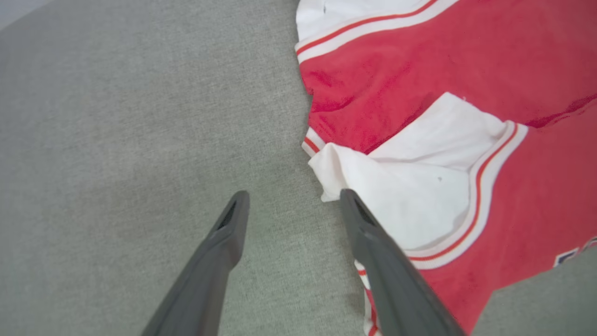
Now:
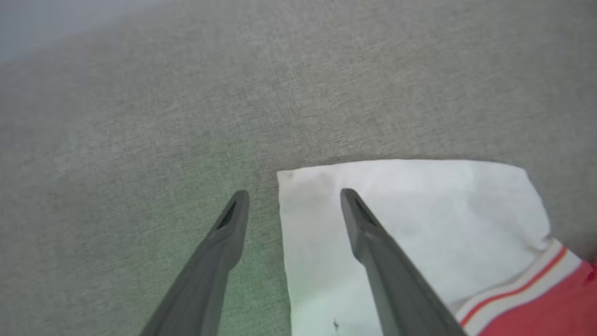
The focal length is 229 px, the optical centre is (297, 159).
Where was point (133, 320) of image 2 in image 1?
[225, 119]
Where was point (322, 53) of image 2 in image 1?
out of view
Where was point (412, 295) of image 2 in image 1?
on the gripper
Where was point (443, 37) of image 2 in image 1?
out of view
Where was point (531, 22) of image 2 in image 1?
out of view
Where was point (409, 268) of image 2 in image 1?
on the gripper
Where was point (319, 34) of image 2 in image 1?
out of view
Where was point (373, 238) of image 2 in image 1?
on the gripper
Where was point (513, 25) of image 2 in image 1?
out of view
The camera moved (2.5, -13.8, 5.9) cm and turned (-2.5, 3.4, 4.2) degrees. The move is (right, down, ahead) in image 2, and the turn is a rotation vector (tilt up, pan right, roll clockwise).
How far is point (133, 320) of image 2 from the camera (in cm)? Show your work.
Match in image 1: (225, 119)
Lens distortion: too large to triangulate
Depth by eye ~ 13.5 cm
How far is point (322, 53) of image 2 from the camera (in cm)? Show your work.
Match in image 1: out of view, so can't triangulate
Depth by eye ~ 16.4 cm
